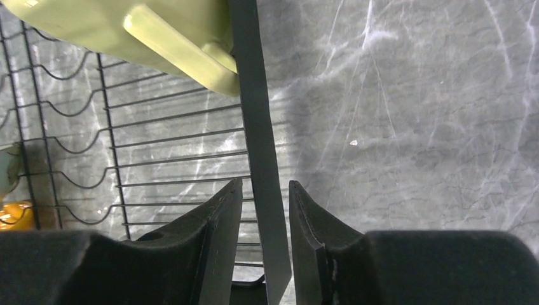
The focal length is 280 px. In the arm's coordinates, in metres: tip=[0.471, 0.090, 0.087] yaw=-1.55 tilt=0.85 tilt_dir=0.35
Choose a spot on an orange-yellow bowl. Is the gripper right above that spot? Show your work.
Orange-yellow bowl: at (16, 213)
Spot straight below the gripper: (299, 168)
Error right in the picture ≈ -0.312 m
Error up in the picture ≈ -0.061 m
Picture right, in the arm's axes = (cos(yaw), sin(yaw)) = (cos(-1.55), sin(-1.55)) = (0.021, -1.000)
Picture up, in the arm's axes = (-sin(yaw), cos(yaw)) = (1.000, 0.021)
Move = error right * picture right + error up * picture up = -0.312 * (0.021, -1.000) + (-0.061) * (1.000, 0.021) = (-0.068, 0.311) m
Goal = tip + move = (0.471, 0.090) + (-0.068, 0.311) = (0.403, 0.401) m
Distance to move = sqrt((-0.068)^2 + 0.311^2) = 0.318 m
Lined up (within 0.02 m)? 0.318 >= 0.02, so no
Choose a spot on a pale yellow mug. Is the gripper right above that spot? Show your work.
Pale yellow mug: at (169, 35)
Spot straight below the gripper: (299, 168)
Error right in the picture ≈ -0.037 m
Error up in the picture ≈ 0.076 m
Picture right, in the arm's axes = (cos(yaw), sin(yaw)) = (cos(-1.55), sin(-1.55)) = (0.021, -1.000)
Picture up, in the arm's axes = (-sin(yaw), cos(yaw)) = (1.000, 0.021)
Move = error right * picture right + error up * picture up = -0.037 * (0.021, -1.000) + 0.076 * (1.000, 0.021) = (0.075, 0.039) m
Goal = tip + move = (0.471, 0.090) + (0.075, 0.039) = (0.546, 0.129) m
Distance to move = sqrt(0.075^2 + 0.039^2) = 0.085 m
Lined up (within 0.02 m)? 0.085 >= 0.02, so no
